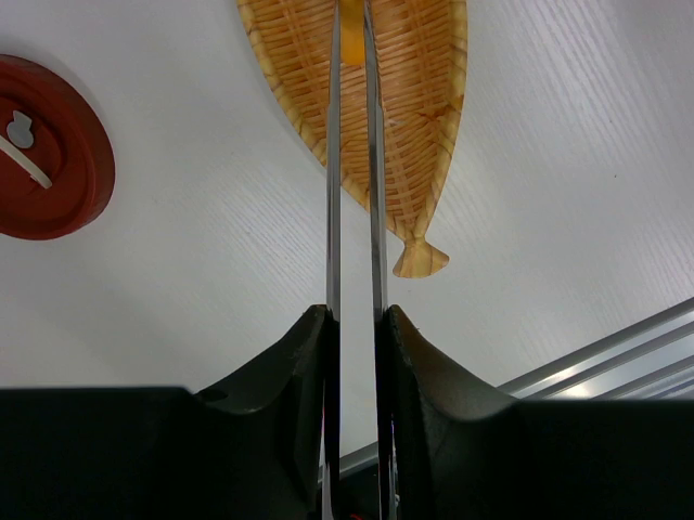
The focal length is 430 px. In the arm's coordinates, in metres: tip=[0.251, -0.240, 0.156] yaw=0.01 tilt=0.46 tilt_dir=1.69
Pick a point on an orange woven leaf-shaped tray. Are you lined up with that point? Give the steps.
Orange woven leaf-shaped tray: at (420, 33)
Where the gripper would land: (368, 214)
Gap right in the image ≈ 0.027 m
Gap up in the image ≈ 0.097 m
Image right, in the arm's axes = (cos(yaw), sin(yaw)) = (cos(0.01), sin(0.01)) = (1.000, 0.010)
Image up, in the arm's axes = (-sin(yaw), cos(yaw)) = (-0.010, 1.000)
Move = gap right × image right + gap up × image up = 0.027 × (1.000, 0.010) + 0.097 × (-0.010, 1.000) = (0.026, 0.097) m
Goal = tip + move = (0.251, -0.240) + (0.026, 0.097) = (0.277, -0.143) m
Length of the move = √(0.026² + 0.097²) = 0.100 m
Lined up (within 0.02 m)? 0.100 ≥ 0.02, so no
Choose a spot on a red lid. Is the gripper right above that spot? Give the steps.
Red lid: at (71, 151)
Where the gripper would land: (368, 214)
Gap right in the image ≈ -0.184 m
Gap up in the image ≈ 0.038 m
Image right, in the arm's axes = (cos(yaw), sin(yaw)) = (cos(0.01), sin(0.01)) = (1.000, 0.010)
Image up, in the arm's axes = (-sin(yaw), cos(yaw)) = (-0.010, 1.000)
Move = gap right × image right + gap up × image up = -0.184 × (1.000, 0.010) + 0.038 × (-0.010, 1.000) = (-0.184, 0.036) m
Goal = tip + move = (0.251, -0.240) + (-0.184, 0.036) = (0.067, -0.204) m
Length of the move = √((-0.184)² + 0.036²) = 0.187 m
Lined up (within 0.02 m)? 0.187 ≥ 0.02, so no
